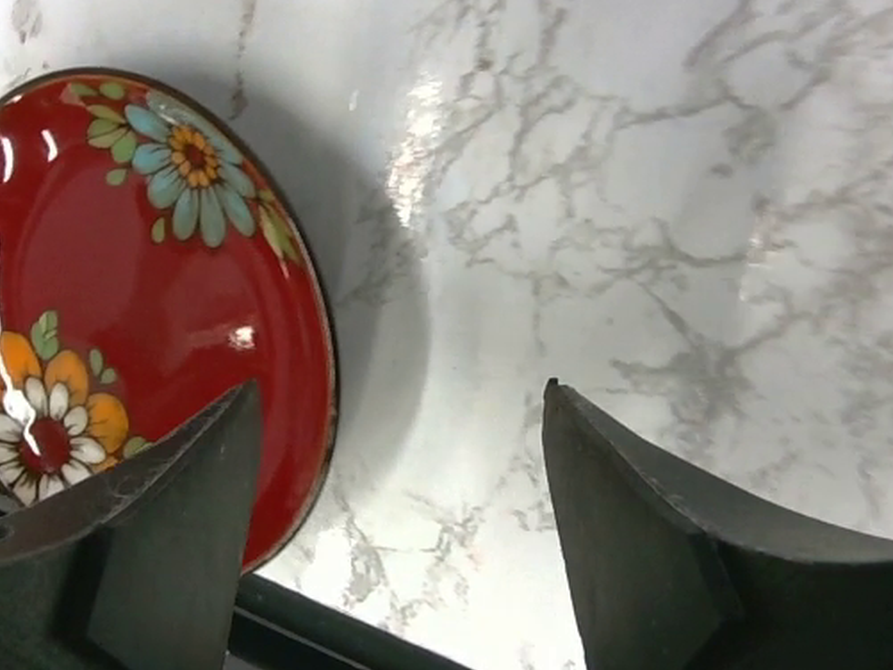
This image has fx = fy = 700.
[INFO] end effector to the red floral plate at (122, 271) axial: 6.8 centimetres.
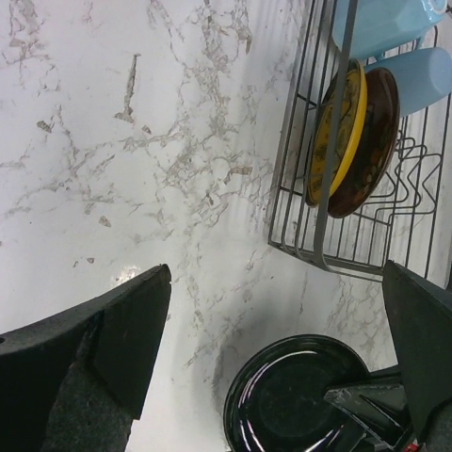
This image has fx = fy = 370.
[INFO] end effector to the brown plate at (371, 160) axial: 18.8 centimetres.
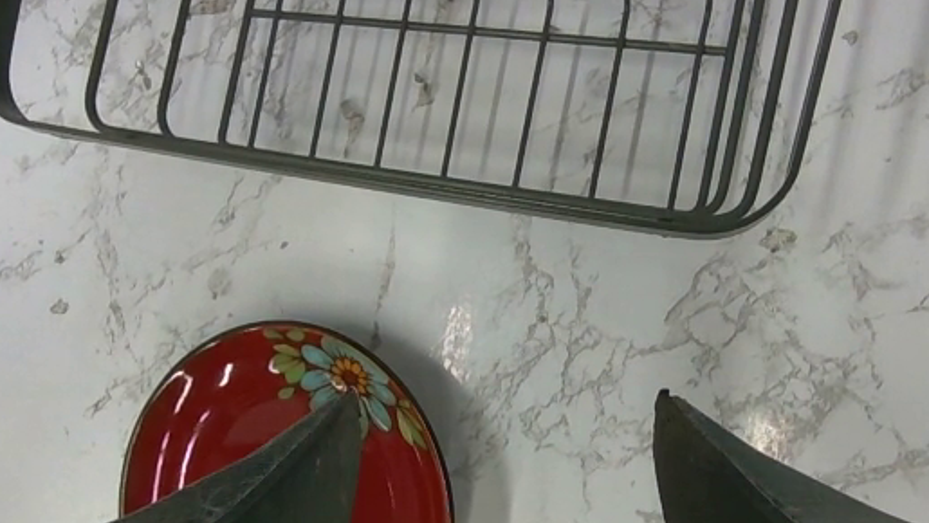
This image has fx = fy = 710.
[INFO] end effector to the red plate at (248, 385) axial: 9.3 centimetres.
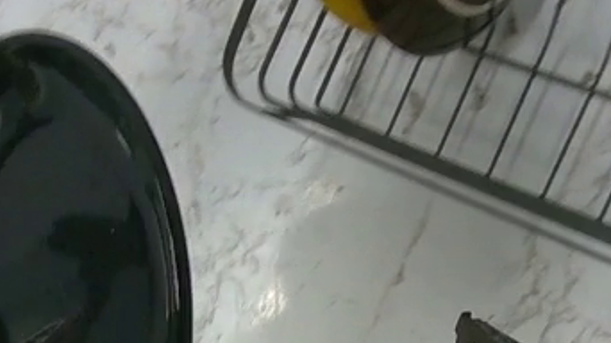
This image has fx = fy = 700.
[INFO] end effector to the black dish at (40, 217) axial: 6.0 centimetres.
